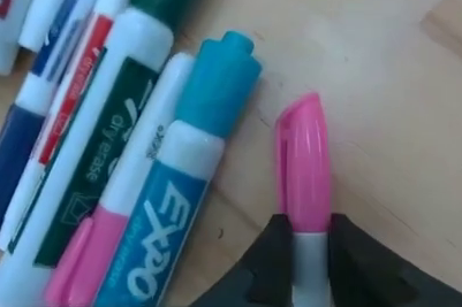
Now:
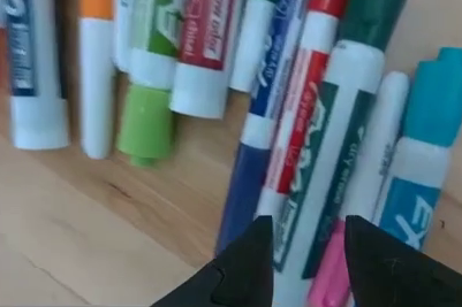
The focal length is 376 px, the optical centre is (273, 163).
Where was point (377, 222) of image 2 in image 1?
[131, 209]
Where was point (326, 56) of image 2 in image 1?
[111, 22]
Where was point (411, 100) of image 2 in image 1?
[187, 81]
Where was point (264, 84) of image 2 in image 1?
[47, 42]
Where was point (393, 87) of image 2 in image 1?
[175, 67]
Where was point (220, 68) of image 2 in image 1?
[2, 16]
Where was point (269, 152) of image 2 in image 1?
[43, 118]
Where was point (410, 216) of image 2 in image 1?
[158, 205]
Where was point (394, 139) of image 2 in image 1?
[168, 122]
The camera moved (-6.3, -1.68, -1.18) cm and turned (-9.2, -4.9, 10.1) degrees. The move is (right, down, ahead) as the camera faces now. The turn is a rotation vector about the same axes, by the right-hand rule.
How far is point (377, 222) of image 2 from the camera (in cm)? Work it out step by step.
In image 1: (131, 209)
Lens distortion: small
With the camera's turn undone = (131, 209) rotated by (9.2, 4.9, -10.1) degrees = (173, 169)
Shift in x = 173 − 377 = -204 px
Pixels from centre = 173 − 273 = -100 px
Depth = (focal length × move right − pixels from centre × move ahead) / shift = (376 × (-6.3) − (-100) × (-1.18)) / (-204) = (-2368.8 − 118) / (-204) = -2486.8 / (-204) = 12.2 cm
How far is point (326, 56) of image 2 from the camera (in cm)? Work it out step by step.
In image 1: (111, 22)
Lens distortion: small
With the camera's turn undone = (111, 22) rotated by (9.2, 4.9, -10.1) degrees = (110, -15)
Shift in x = 110 − 326 = -216 px
Pixels from centre = 110 − 273 = -163 px
Depth = (focal length × move right − pixels from centre × move ahead) / shift = (376 × (-6.3) − (-163) × (-1.18)) / (-216) = (-2368.8 − 192.34) / (-216) = -2561.14 / (-216) = 11.9 cm
